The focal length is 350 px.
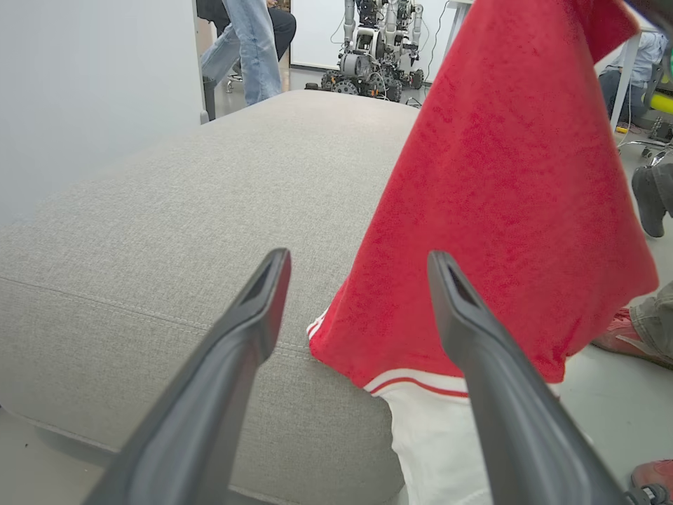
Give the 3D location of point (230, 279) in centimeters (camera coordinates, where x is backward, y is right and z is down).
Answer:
(-33.5, -10.1, 2.5)

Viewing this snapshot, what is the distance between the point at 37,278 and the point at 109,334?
103mm

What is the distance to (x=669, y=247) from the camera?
1193 millimetres

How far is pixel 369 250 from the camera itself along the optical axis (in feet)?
0.632

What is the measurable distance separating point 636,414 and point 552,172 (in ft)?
2.457

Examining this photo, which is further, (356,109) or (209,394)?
(356,109)

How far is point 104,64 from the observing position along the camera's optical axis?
82.9 cm

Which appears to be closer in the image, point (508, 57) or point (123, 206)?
point (508, 57)

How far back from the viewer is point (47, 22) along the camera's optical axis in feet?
2.217

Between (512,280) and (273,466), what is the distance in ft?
0.936

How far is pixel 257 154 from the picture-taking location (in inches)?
21.77

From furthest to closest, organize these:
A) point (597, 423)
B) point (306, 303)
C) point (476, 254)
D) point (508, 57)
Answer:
1. point (597, 423)
2. point (306, 303)
3. point (476, 254)
4. point (508, 57)

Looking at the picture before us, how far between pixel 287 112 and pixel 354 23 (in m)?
2.207

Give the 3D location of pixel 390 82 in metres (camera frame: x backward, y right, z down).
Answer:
(-2.817, 0.457, -1.423)

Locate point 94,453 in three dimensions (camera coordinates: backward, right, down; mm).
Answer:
(-517, -359, 299)

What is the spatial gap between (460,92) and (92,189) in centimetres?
47.4

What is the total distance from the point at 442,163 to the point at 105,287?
0.328 m

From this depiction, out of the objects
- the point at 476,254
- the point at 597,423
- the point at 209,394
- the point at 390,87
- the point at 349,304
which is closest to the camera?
the point at 209,394

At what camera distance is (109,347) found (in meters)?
0.321

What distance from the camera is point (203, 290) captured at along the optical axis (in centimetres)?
32.8

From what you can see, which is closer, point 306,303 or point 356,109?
point 306,303

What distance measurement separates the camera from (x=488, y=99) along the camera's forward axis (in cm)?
14.5

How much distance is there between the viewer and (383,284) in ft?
0.662
